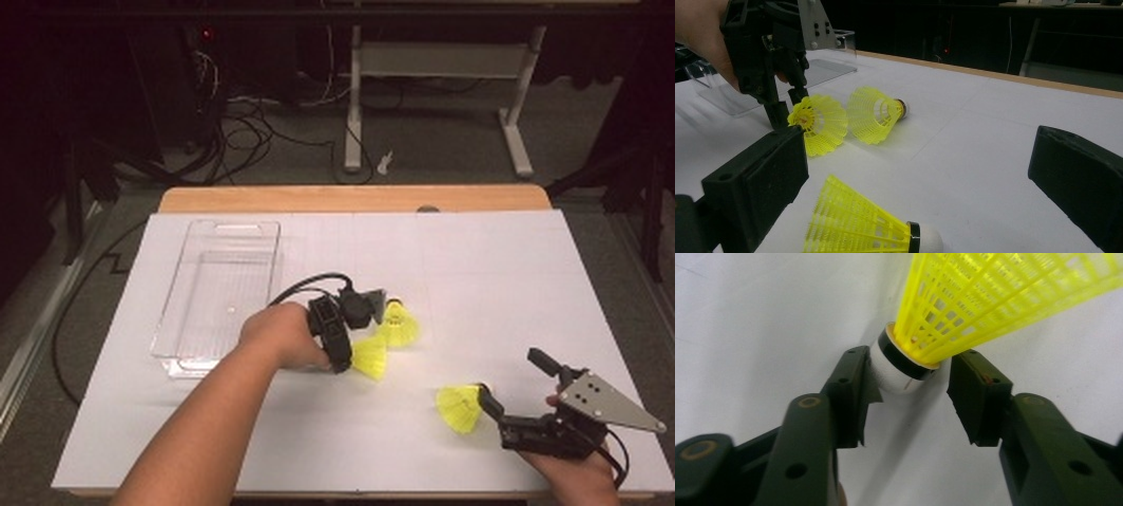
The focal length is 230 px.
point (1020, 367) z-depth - 11.2 centimeters
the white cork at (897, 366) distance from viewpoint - 8.7 centimeters
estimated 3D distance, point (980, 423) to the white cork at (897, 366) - 3.6 centimeters
